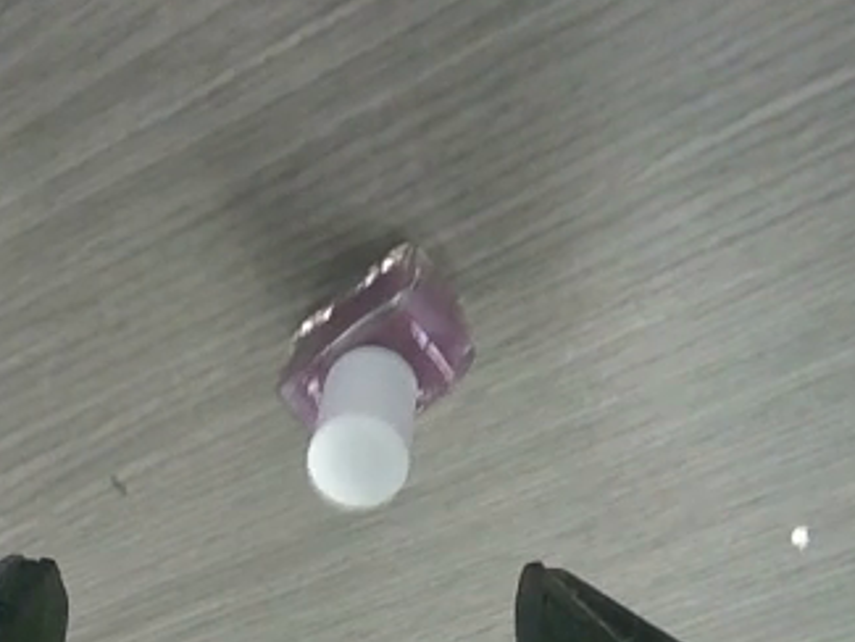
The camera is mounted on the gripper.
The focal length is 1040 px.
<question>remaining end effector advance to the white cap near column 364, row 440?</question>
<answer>1.8 cm</answer>
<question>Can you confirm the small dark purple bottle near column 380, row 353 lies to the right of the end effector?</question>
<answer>yes</answer>
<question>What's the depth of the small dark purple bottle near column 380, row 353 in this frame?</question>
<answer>17.5 cm</answer>
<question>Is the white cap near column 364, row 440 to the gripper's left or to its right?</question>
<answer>right</answer>
